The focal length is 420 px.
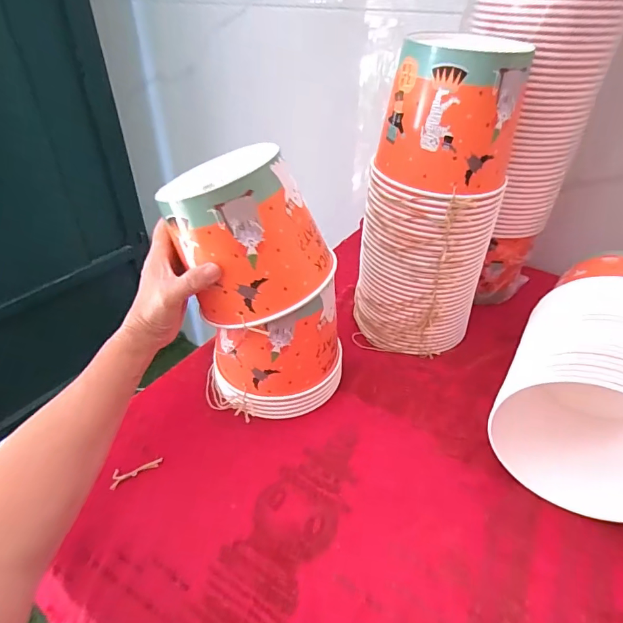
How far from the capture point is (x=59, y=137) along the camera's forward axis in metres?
1.332

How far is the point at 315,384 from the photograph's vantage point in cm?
51.0

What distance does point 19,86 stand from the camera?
126.4 centimetres

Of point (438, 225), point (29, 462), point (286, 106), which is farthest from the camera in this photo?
point (286, 106)

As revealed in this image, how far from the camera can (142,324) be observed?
412mm

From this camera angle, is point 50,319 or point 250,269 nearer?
point 250,269

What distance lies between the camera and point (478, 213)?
0.477 meters

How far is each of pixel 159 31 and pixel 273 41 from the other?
0.317 metres

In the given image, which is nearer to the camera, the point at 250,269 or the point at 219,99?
the point at 250,269

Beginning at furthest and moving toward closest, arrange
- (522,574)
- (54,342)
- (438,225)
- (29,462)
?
(54,342)
(438,225)
(522,574)
(29,462)

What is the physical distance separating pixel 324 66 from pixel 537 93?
2.192ft

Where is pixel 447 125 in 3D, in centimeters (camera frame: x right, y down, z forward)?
(13.7, -18.8, 42.9)

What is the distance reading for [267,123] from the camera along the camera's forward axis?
3.685 ft

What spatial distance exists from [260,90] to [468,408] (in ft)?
3.080

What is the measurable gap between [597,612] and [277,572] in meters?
0.272

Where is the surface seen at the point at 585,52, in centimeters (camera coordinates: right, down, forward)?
(30.7, -29.1, 47.7)

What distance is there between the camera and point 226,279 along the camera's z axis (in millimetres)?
409

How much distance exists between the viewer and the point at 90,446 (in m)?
0.369

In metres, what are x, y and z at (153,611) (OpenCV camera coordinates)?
(-0.130, 0.247, 0.349)

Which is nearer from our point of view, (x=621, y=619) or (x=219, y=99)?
(x=621, y=619)

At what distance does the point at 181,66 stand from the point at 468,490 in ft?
3.854

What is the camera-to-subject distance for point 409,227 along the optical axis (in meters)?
0.496

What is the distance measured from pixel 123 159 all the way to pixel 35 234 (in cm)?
38.5
